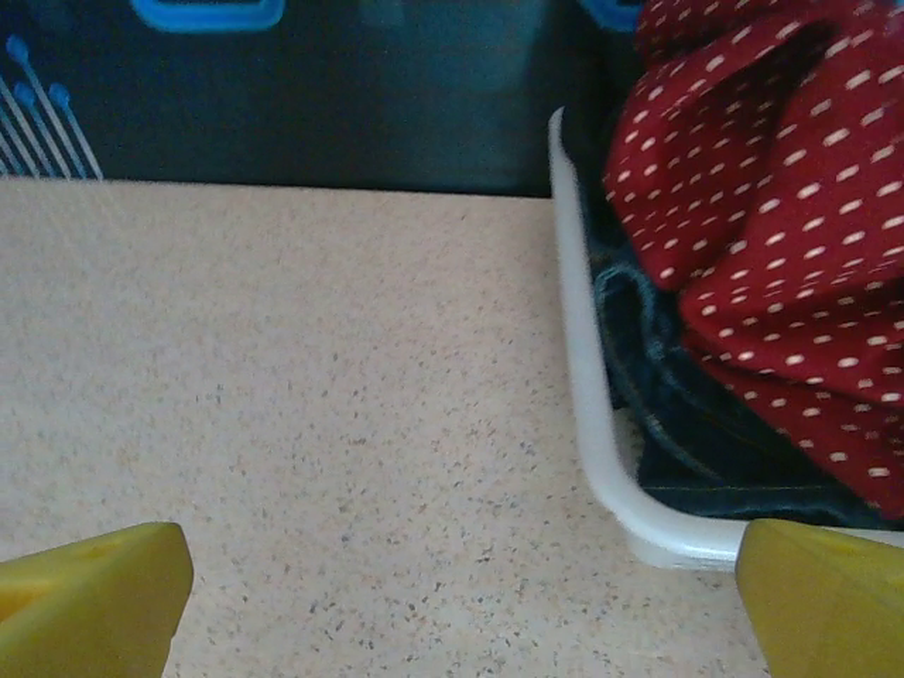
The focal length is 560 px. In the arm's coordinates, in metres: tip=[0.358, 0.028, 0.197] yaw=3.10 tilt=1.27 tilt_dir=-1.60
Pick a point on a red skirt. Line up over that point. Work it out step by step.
Red skirt: pixel (770, 212)
Spot straight below the gripper: below the image
Offset right in the image: about 0.111 m
Offset up in the image: about 0.130 m
Image right, in the arm's axes = (cos(yaw), sin(yaw)) = (cos(3.10), sin(3.10)) = (-0.999, 0.042)
Image up, in the arm's axes = (-sin(yaw), cos(yaw)) = (-0.042, -0.999)
Move = offset right * image right + offset up * image up = 0.111 * (-0.999, 0.042) + 0.130 * (-0.042, -0.999) = (-0.116, -0.125) m
New position = tip + move = (0.358, 0.028) + (-0.116, -0.125) = (0.242, -0.097) m
Length of the move = sqrt((-0.116)^2 + (-0.125)^2) = 0.171 m
Lined up before moving (within 0.02 m)? 0.171 >= 0.02, so no
